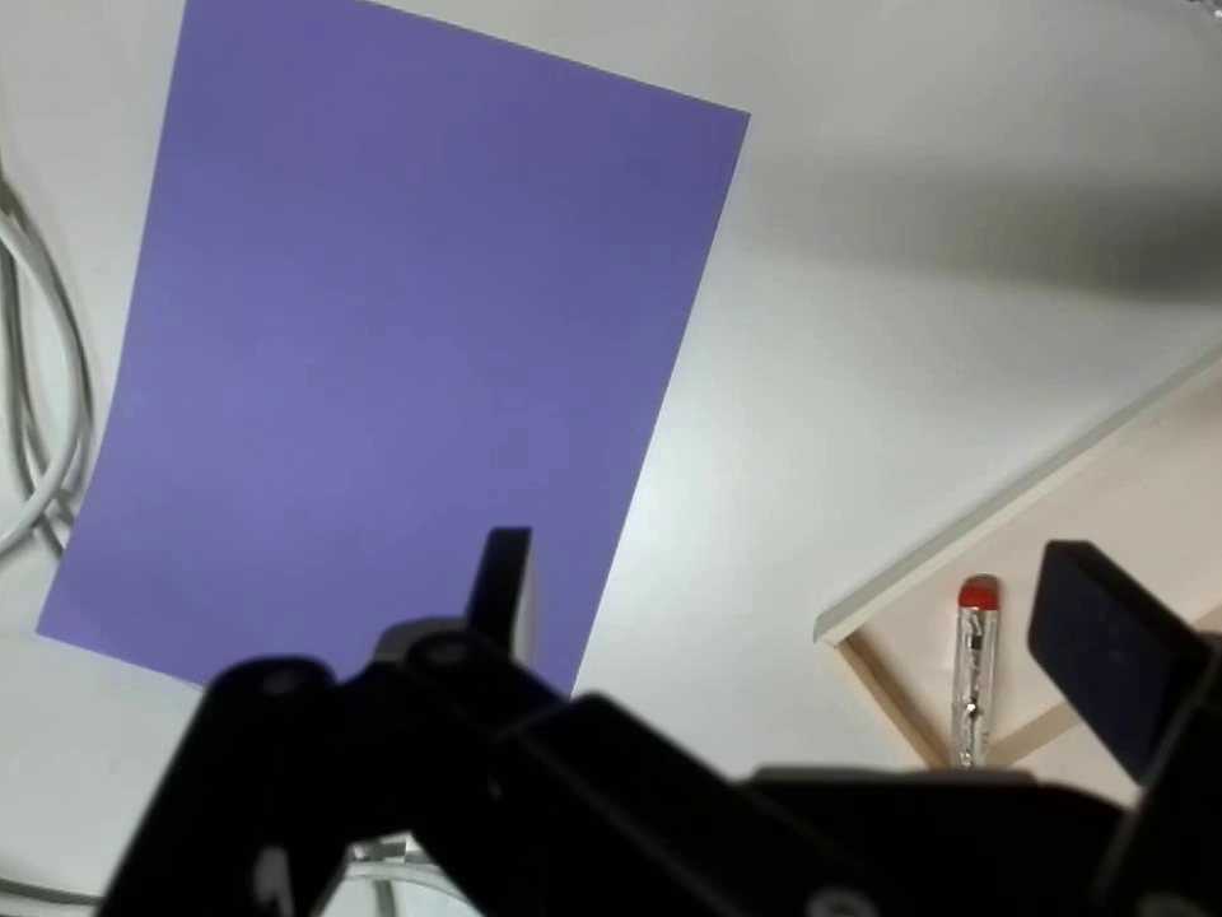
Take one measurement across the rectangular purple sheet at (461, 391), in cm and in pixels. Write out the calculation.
Real size ~ 25.7 cm
Edge pixels: (133, 301), (647, 442)
Size in pixels = sqrt((647 - 133)**2 + (442 - 301)**2) = 533 px
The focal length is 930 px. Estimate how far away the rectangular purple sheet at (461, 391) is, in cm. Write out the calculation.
Depth = focal length * real size / size in pixels = 930 * 25.7 / 533 = 44.8 cm
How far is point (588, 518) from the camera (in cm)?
42.6
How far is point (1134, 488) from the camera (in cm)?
37.8
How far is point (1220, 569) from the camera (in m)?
0.38
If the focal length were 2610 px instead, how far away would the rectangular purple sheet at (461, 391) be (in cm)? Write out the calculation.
Depth = focal length * real size / size in pixels = 2610 * 25.7 / 533 = 125.8 cm
